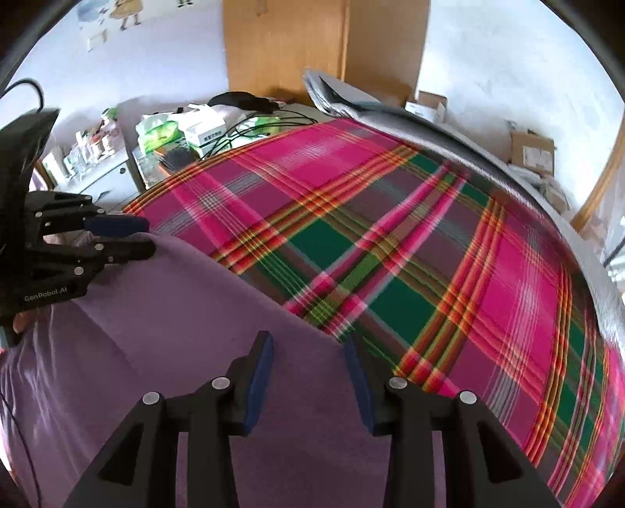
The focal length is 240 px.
Work out how far point (202, 109) is from the camera's viewpoint. Use metres. Leave out the unit.
Answer: 0.387
Work out how far point (467, 115) is from the camera's viewpoint. Use metres. Leave out the unit.
Answer: 0.712
Work out how far point (316, 339) is from the camera's viewpoint. Use metres. Leave out the unit.
Answer: 0.126
Work out how far point (489, 191) is from the camera's viewpoint. Use metres. Leave out the unit.
Answer: 0.223
Work out how far point (483, 277) is from the camera's viewpoint. Use metres. Leave out the unit.
Answer: 0.157
Work out how far point (446, 309) is from the camera's viewpoint. Use metres. Leave out the unit.
Answer: 0.140
depth from camera for point (204, 366)
Use metres. Leave out the unit.
Answer: 0.115
Taking depth into account, what's the distance between point (316, 339) and point (202, 109), in metres? Leave out the unit.
Answer: 0.527
